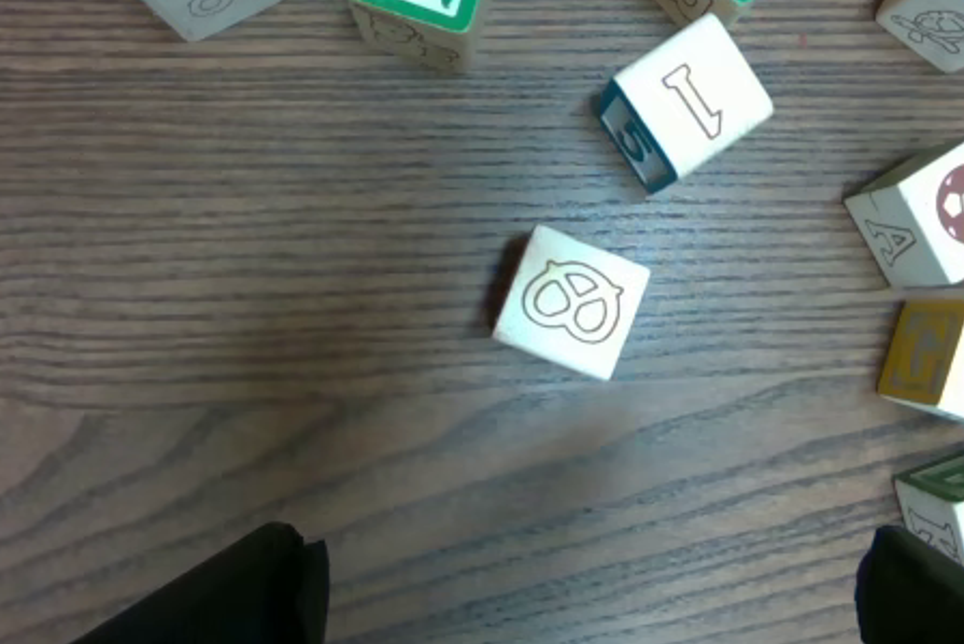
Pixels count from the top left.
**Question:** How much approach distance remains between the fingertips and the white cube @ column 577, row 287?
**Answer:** approx. 8.0 cm

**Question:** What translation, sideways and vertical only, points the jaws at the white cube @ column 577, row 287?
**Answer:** 0.3 cm to the right / 0.6 cm up

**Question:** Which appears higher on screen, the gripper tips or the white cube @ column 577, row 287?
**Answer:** the white cube @ column 577, row 287

